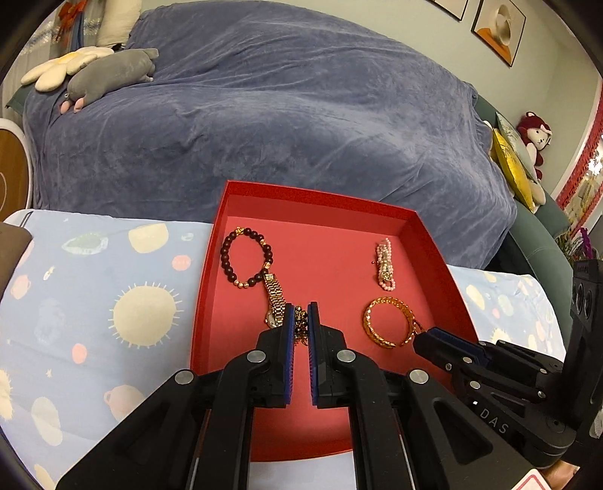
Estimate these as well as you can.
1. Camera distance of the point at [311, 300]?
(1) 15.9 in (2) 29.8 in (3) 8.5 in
3
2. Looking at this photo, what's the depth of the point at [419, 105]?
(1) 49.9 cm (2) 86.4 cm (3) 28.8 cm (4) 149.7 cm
2
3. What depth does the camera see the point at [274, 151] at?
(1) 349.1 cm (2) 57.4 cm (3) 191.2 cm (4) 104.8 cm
2
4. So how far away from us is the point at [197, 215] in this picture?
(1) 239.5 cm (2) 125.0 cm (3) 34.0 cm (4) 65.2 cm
4
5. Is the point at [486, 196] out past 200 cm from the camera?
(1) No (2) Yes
1
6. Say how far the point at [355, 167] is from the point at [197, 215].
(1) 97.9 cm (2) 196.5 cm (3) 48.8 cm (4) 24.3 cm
3
